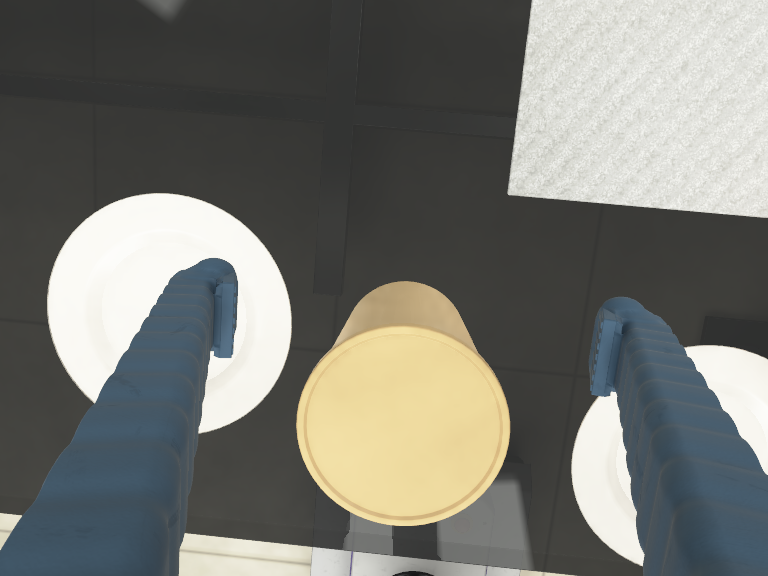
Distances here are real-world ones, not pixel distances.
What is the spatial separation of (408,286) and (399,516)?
0.225 m

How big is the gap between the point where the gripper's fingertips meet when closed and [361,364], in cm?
7.7

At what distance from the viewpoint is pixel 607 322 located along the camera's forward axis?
0.839 ft

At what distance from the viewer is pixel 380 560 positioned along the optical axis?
1197 millimetres

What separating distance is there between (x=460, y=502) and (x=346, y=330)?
0.152m

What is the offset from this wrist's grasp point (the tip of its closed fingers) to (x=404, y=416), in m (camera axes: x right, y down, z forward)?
(-0.002, 0.069, 0.067)

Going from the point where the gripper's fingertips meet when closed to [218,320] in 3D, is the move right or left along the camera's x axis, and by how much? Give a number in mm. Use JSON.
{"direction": "left", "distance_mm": 95}

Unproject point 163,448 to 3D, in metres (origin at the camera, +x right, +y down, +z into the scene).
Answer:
(-0.044, 0.032, 0.108)

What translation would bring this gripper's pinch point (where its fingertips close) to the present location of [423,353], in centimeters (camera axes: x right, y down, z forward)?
(1.0, 2.6, 5.9)

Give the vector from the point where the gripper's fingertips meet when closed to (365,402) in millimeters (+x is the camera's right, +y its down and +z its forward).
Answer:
(-28, 60, 67)

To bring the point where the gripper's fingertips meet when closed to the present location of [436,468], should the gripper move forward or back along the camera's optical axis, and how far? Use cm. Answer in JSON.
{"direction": "forward", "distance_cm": 7.3}

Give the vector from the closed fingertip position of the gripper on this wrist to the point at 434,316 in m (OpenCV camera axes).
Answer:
(0.023, 0.005, 0.121)

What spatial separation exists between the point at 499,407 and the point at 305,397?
0.130 m

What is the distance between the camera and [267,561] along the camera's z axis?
148.1 centimetres

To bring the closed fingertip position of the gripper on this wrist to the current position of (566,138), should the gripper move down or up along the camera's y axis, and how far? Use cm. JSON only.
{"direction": "up", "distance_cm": 16.3}

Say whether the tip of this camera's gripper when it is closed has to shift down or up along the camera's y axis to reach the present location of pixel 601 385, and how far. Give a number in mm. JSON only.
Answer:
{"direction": "down", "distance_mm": 29}

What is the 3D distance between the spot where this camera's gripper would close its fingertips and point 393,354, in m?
0.066

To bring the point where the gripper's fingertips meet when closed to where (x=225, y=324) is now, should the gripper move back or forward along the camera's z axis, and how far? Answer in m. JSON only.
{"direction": "back", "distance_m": 0.038}

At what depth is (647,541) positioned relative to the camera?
0.127 meters

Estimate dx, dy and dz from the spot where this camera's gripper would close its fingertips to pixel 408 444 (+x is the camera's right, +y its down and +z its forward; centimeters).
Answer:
(0.1, 8.9, 7.1)
